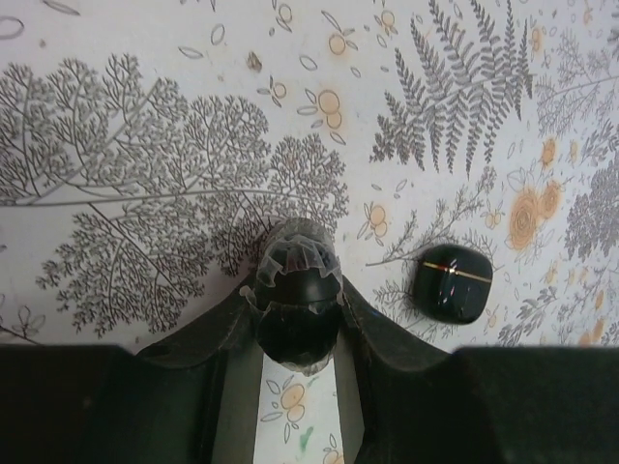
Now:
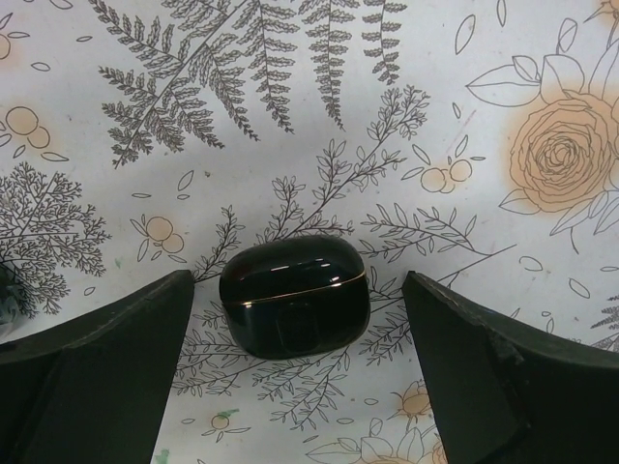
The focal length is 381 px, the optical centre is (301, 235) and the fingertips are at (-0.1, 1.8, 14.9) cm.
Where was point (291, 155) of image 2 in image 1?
[448, 186]
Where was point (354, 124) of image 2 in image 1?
[472, 179]
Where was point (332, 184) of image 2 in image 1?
[457, 210]
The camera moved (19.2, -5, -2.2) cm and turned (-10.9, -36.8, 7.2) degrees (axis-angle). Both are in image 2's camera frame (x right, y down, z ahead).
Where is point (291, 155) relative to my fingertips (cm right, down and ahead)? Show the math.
In image 1: (448, 186)
Lens distortion: small
Corrected for the turn = (448, 186) rotated by (10.9, 36.8, -7.2) degrees = (920, -24)
Disparity in x = 920 − 291 = 629 px
Pixels from centre = 920 − 301 = 619 px
Depth = (focal length × move right − pixels from centre × move ahead) ÷ disparity = (381 × 19.2 − 619 × (-2.2)) ÷ 629 = (7315.2 − (-1361.8)) ÷ 629 = 8677 ÷ 629 = 13.8 cm
Right of the camera = (x − centre x) × depth ÷ focal length = (291 − 301) × 13.8 ÷ 381 = -0.4 cm
Down from the camera = (y − centre y) × depth ÷ focal length = (155 − 235) × 13.8 ÷ 381 = -2.9 cm
From the fingertips = (right, down, depth) − fingertips = (-0.4, -2.9, 13.8) − (-0.1, 1.8, 14.9) = (-0.3, -4.7, -1.1) cm
Between the fingers? no
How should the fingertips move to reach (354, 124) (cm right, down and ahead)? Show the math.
In image 1: (472, 179)
Lens distortion: small
Corrected for the turn = (472, 179) rotated by (10.9, 36.8, -7.2) degrees = (1007, -62)
Disparity in x = 1007 − 354 = 653 px
Pixels from centre = 1007 − 301 = 706 px
Depth = (focal length × move right − pixels from centre × move ahead) ÷ disparity = (381 × 19.2 − 706 × (-2.2)) ÷ 653 = (7315.2 − (-1553.2)) ÷ 653 = 8868.4 ÷ 653 = 13.6 cm
Right of the camera = (x − centre x) × depth ÷ focal length = (354 − 301) × 13.6 ÷ 381 = 1.9 cm
Down from the camera = (y − centre y) × depth ÷ focal length = (124 − 235) × 13.6 ÷ 381 = -4.0 cm
From the fingertips = (right, down, depth) − fingertips = (1.9, -4.0, 13.6) − (-0.1, 1.8, 14.9) = (2.0, -5.8, -1.3) cm
Between the fingers? no
